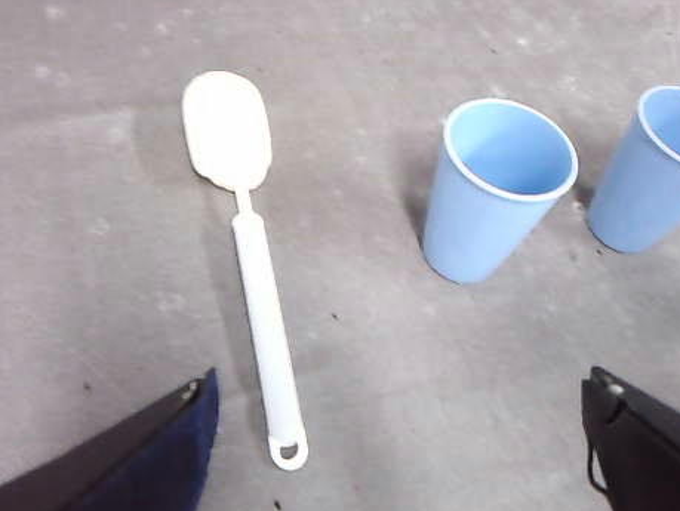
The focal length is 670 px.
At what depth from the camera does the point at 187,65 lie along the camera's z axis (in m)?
0.542

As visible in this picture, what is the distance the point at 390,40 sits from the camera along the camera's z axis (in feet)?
1.985

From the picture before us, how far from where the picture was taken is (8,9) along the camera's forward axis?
0.546 metres

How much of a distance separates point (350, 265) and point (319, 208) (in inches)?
2.06

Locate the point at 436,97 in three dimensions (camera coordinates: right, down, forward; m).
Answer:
(0.082, -0.136, 0.571)

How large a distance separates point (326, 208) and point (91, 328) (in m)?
0.172

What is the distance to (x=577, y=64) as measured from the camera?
631mm

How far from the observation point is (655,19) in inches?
27.63

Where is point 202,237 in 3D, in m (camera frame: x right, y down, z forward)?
(-0.090, -0.012, 0.451)

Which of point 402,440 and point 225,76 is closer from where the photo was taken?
point 402,440

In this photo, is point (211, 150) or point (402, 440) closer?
point (402, 440)

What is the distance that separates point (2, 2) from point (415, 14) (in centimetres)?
34.4

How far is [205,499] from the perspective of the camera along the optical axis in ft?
1.164

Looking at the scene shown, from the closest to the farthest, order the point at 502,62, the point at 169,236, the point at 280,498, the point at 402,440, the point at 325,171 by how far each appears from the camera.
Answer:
the point at 280,498 → the point at 402,440 → the point at 169,236 → the point at 325,171 → the point at 502,62

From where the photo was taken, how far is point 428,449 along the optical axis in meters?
0.387

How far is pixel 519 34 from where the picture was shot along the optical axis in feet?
2.115

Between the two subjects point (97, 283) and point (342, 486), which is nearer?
point (342, 486)

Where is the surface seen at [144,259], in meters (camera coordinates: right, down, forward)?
(-0.121, 0.003, 0.434)

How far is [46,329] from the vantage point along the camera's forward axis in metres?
0.397

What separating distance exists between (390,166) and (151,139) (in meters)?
0.173

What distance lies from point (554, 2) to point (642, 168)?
32.6 centimetres

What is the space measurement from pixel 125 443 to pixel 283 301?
13.00 inches

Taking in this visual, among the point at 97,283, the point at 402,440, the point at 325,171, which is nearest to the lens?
the point at 402,440
